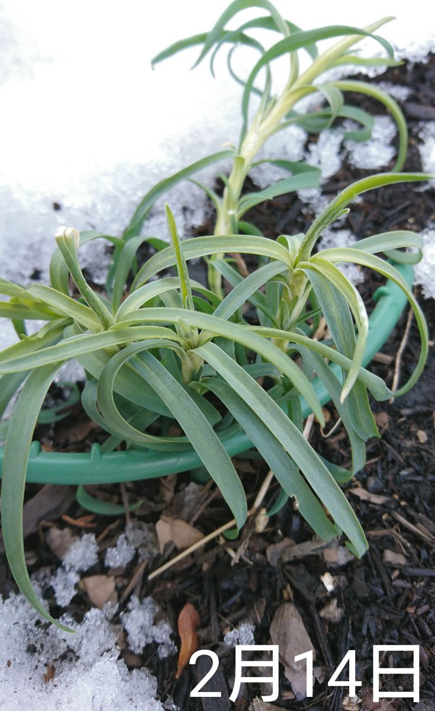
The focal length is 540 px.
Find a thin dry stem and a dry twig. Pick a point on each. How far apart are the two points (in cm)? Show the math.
Thin dry stem: at (216, 532), depth ≈ 22.7 cm
Dry twig: at (400, 353), depth ≈ 26.0 cm
Offset in the image plane ≈ 11.6 cm
Depth offset = 26.0 - 22.7 = 3.3 cm
Distance = √(offset in the image plane² + depth offset²) = √(11.6² + 3.3²) = 12.1 cm
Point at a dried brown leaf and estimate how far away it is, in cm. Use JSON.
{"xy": [292, 646], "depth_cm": 20.6}
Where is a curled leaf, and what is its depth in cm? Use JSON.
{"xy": [187, 635], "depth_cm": 21.1}
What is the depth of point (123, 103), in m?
0.32
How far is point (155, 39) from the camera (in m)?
0.34
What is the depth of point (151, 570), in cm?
22.4
